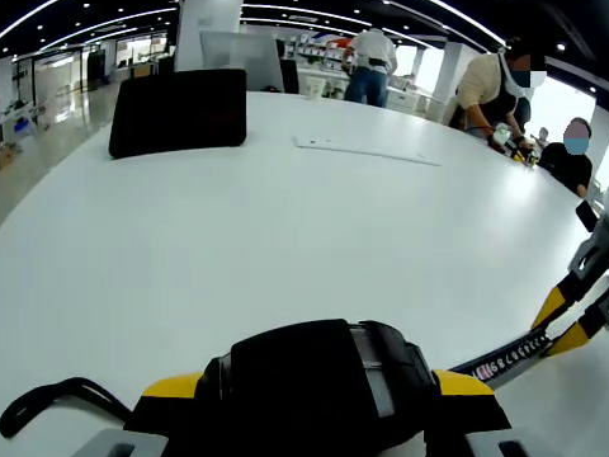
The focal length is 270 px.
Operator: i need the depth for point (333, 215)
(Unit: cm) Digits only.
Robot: 27.3
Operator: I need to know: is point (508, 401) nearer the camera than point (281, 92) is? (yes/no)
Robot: yes
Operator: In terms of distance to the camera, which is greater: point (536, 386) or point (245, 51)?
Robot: point (245, 51)
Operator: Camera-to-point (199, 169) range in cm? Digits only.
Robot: 32.3
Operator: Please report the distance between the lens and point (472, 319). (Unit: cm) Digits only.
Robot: 18.0
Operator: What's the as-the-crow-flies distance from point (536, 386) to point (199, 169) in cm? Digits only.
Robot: 42.5
